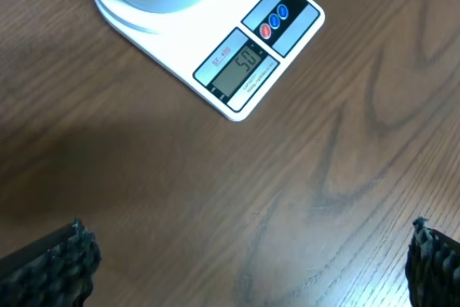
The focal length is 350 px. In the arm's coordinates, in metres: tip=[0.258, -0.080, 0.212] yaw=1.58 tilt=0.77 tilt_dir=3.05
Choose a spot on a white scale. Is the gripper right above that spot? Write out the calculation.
White scale: pixel (205, 41)
Spot straight below the gripper: (229, 239)
Gap right in the picture: about -0.028 m
Gap up in the picture: about 0.177 m
Picture right, in the arm's axes = (cos(yaw), sin(yaw)) = (cos(1.58), sin(1.58)) = (-0.009, 1.000)
Picture up, in the arm's axes = (-sin(yaw), cos(yaw)) = (-1.000, -0.009)
Move = gap right * picture right + gap up * picture up = -0.028 * (-0.009, 1.000) + 0.177 * (-1.000, -0.009) = (-0.177, -0.030) m
Goal = tip + move = (0.258, -0.080) + (-0.177, -0.030) = (0.081, -0.110) m
Length of the move = sqrt((-0.177)^2 + (-0.030)^2) = 0.180 m
Lined up (within 0.02 m)? 0.180 >= 0.02, so no
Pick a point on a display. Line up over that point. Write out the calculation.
Display: pixel (232, 76)
Spot straight below the gripper: (229, 239)
Gap right in the picture: about -0.002 m
Gap up in the picture: about 0.146 m
Picture right, in the arm's axes = (cos(yaw), sin(yaw)) = (cos(1.58), sin(1.58)) = (-0.009, 1.000)
Picture up, in the arm's axes = (-sin(yaw), cos(yaw)) = (-1.000, -0.009)
Move = gap right * picture right + gap up * picture up = -0.002 * (-0.009, 1.000) + 0.146 * (-1.000, -0.009) = (-0.146, -0.003) m
Goal = tip + move = (0.258, -0.080) + (-0.146, -0.003) = (0.112, -0.083) m
Length of the move = sqrt((-0.146)^2 + (-0.003)^2) = 0.146 m
Lined up already (within 0.02 m)? 0.146 >= 0.02, so no
